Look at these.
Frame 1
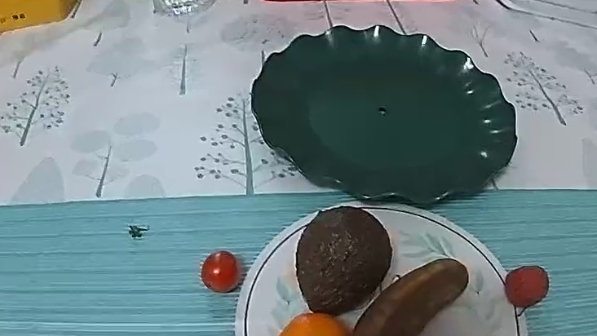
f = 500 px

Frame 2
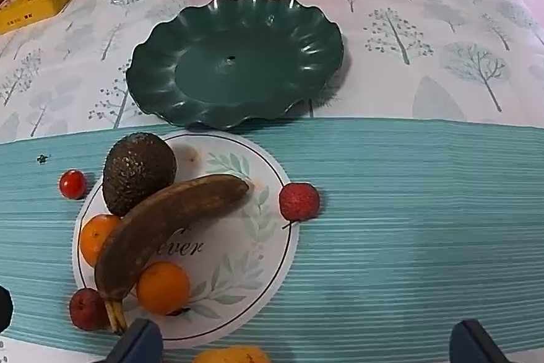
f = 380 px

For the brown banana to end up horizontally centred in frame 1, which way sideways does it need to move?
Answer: left
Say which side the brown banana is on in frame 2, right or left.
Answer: left
